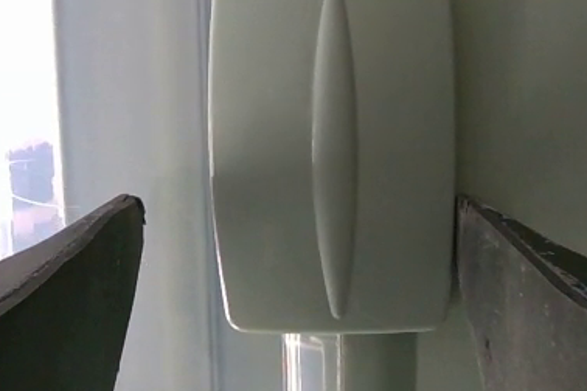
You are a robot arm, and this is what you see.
* **measured depth of the pale latch:** 13.7 centimetres
* **sideways alignment to the pale latch:** 0.8 centimetres right
